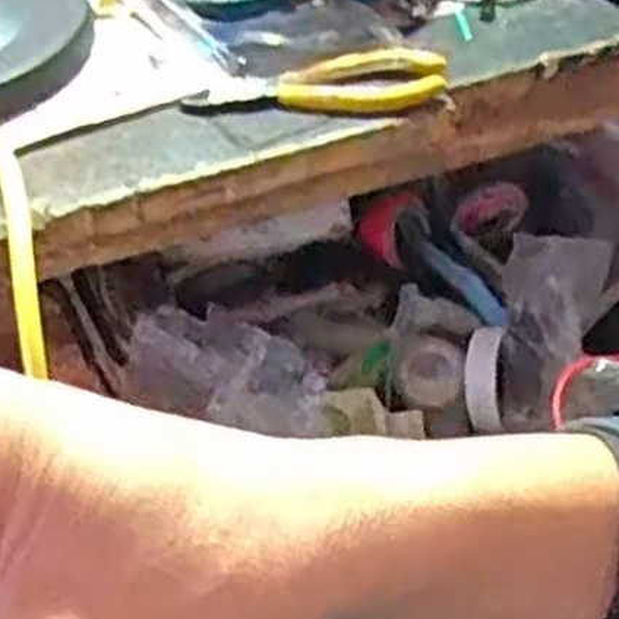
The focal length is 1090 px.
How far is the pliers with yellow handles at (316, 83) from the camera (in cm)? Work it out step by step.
Edges: (185, 109), (448, 73)
True size ≈ 11.1 cm
Size in pixels = sqrt((448 - 185)^2 + (109 - 73)^2) = 265 px
Depth = focal length * true size / size in pixels = 1090 * 11.1 / 265 = 45.7 cm
